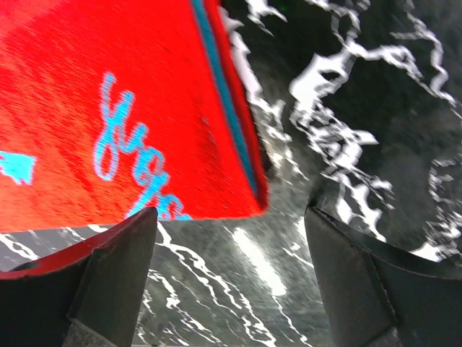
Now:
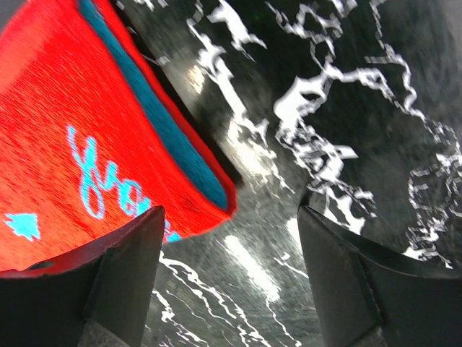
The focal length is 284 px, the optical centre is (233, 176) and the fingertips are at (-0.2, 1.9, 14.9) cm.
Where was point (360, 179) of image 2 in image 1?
[378, 167]
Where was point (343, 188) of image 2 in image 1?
[359, 176]
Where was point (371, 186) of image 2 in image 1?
[389, 176]
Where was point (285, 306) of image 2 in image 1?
[292, 298]
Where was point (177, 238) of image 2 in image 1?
[189, 219]
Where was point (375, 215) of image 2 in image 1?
[393, 207]
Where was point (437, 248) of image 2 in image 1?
[458, 245]
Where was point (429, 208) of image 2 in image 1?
[452, 201]
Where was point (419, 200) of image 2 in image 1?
[442, 193]
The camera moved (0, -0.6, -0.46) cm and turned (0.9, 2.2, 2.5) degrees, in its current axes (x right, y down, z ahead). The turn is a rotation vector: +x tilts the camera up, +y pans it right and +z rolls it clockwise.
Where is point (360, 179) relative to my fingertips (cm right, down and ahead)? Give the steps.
Same point in image 1: (378, 167)
Lens distortion: small
With the camera's turn undone = (378, 167) rotated by (-0.9, -2.2, -2.5) degrees = (364, 166)
Parallax in y = 166 − 179 = -13 px
Pixels from centre = 166 − 176 = -10 px
Depth = (focal length × move down − pixels from centre × move ahead) / parallax = (284 × (-0.6) − (-10) × (-0.46)) / (-13) = (-170.4 − 4.6) / (-13) = -175 / (-13) = 13.5 cm
Right of the camera = (x − centre x) × depth / focal length = (360 − 233) × 13.5 / 284 = 6.0 cm
Down from the camera = (y − centre y) × depth / focal length = (179 − 176) × 13.5 / 284 = 0.1 cm
From the fingertips = (right, down, depth) − fingertips = (6.0, 0.1, 13.5) − (-0.2, 1.9, 14.9) = (6.2, -1.8, -1.4) cm
Between the fingers? no
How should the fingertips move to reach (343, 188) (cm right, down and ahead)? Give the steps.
Same point in image 1: (359, 176)
Lens distortion: small
With the camera's turn undone = (359, 176) rotated by (-0.9, -2.2, -2.5) degrees = (346, 175)
Parallax in y = 175 − 188 = -13 px
Pixels from centre = 175 − 176 = -1 px
Depth = (focal length × move down − pixels from centre × move ahead) / parallax = (284 × (-0.6) − (-1) × (-0.46)) / (-13) = (-170.4 − 0.46) / (-13) = -170.86 / (-13) = 13.1 cm
Right of the camera = (x − centre x) × depth / focal length = (343 − 233) × 13.1 / 284 = 5.1 cm
Down from the camera = (y − centre y) × depth / focal length = (188 − 176) × 13.1 / 284 = 0.6 cm
From the fingertips = (right, down, depth) − fingertips = (5.1, 0.6, 13.1) − (-0.2, 1.9, 14.9) = (5.3, -1.3, -1.8) cm
Between the fingers? no
